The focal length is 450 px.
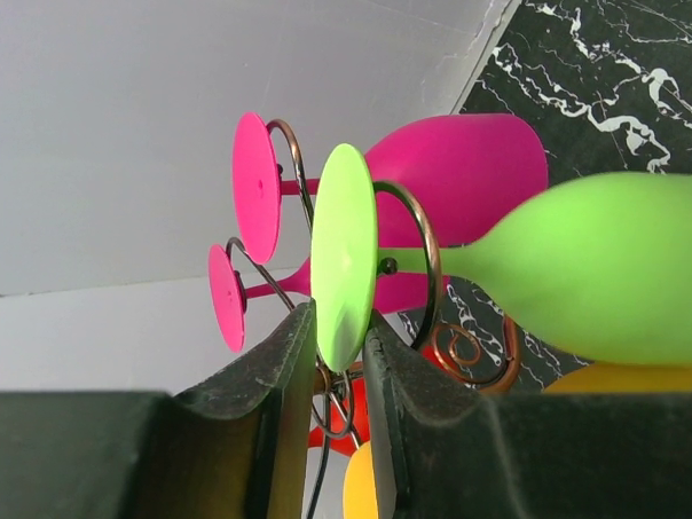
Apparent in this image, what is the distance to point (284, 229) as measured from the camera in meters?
0.661

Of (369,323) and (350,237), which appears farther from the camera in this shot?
(350,237)

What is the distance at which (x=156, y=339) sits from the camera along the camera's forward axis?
0.572 m

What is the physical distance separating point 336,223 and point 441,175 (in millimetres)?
103

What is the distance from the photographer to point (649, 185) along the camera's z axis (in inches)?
6.10

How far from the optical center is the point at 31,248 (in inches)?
20.10

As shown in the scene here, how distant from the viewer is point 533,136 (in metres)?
0.263

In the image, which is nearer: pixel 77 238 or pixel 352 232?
pixel 352 232

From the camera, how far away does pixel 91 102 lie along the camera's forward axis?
1.393 ft

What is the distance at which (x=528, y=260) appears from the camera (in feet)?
0.485

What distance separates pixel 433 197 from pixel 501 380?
11.3cm

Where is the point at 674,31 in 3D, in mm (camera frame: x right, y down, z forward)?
(262, -182, 355)

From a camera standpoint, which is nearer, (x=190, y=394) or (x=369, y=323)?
(x=190, y=394)

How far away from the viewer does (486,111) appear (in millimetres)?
525

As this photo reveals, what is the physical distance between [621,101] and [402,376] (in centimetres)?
41.8

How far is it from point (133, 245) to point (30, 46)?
25.5 centimetres

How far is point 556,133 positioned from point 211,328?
47.9 centimetres

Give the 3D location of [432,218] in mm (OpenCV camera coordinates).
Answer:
(48, -23, 248)

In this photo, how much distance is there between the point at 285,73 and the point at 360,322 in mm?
418

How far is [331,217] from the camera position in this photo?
0.537 feet

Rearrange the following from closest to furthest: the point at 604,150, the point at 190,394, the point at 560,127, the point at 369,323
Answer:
1. the point at 190,394
2. the point at 369,323
3. the point at 604,150
4. the point at 560,127

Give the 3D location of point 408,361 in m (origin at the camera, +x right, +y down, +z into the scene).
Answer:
(0.013, 0.021, 0.094)

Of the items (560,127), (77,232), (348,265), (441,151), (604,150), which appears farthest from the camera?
(77,232)
